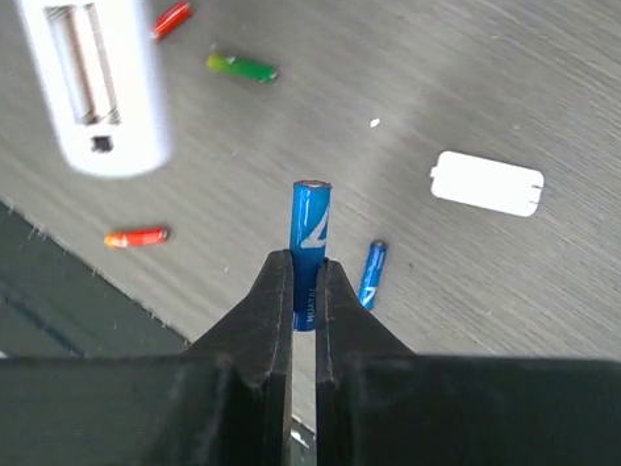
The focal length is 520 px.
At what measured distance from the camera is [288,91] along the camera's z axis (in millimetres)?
315

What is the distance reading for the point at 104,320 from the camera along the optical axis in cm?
36.7

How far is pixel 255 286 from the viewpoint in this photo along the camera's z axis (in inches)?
4.52

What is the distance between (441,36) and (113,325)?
0.948 ft

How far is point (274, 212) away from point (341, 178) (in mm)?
48

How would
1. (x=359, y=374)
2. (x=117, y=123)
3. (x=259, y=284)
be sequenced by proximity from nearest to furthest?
(x=359, y=374), (x=259, y=284), (x=117, y=123)

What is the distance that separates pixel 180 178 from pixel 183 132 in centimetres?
3.0

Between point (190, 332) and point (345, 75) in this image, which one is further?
point (190, 332)

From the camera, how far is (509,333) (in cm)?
31.2

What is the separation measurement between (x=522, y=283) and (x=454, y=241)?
47 millimetres

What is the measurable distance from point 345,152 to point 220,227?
96mm

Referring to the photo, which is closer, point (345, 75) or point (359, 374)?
point (359, 374)

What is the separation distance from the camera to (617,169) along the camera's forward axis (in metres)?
0.284

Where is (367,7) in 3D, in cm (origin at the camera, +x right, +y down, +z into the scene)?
(3.4, -13.4, 29.7)

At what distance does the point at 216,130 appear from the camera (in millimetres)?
328

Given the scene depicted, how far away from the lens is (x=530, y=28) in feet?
0.921

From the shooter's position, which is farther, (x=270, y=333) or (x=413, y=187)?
(x=413, y=187)

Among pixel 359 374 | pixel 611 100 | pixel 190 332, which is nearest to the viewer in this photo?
pixel 359 374

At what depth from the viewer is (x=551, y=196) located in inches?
11.55

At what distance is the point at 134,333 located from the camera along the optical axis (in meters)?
0.364

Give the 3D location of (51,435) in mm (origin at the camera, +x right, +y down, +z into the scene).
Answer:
(-16, 12, 32)

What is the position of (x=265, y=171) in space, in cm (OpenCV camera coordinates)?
(-2.9, -3.9, 32.6)

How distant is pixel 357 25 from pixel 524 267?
17.4cm
